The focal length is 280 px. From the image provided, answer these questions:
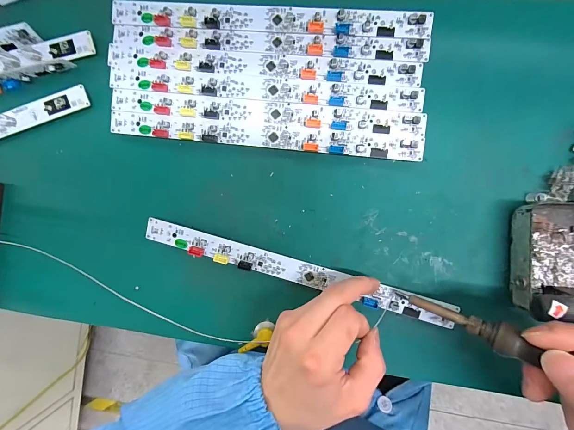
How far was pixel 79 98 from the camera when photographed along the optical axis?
0.277 metres

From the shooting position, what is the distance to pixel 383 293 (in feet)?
0.813

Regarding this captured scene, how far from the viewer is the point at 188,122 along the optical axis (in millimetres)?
262

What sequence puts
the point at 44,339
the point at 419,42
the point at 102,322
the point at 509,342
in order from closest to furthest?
the point at 509,342 < the point at 419,42 < the point at 102,322 < the point at 44,339

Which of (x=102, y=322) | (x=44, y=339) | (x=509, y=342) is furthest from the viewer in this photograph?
(x=44, y=339)

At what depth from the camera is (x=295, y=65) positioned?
0.827 ft

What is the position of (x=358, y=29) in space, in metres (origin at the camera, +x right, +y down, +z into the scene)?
(0.062, -0.162, 0.242)

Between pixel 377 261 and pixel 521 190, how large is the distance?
140 mm

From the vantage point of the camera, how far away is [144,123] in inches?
10.51

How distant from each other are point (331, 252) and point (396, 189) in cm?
8.3

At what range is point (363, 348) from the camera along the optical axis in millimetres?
215

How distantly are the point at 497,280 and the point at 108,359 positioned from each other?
1.324 m

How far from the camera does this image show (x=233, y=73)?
0.258m

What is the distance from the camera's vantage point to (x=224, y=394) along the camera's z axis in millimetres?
216

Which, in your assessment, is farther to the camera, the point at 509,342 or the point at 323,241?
the point at 323,241

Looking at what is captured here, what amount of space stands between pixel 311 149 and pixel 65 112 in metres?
0.250

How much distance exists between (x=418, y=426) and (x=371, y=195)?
0.384 metres

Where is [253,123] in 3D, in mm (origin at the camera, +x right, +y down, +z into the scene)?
(-31, -85, 257)

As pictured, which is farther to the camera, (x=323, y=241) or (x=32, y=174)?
(x=32, y=174)

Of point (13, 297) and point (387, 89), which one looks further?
point (13, 297)

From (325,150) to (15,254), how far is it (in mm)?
329

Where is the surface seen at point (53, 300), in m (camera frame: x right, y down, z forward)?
(-0.243, 0.089, 0.288)

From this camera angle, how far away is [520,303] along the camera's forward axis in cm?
23.0
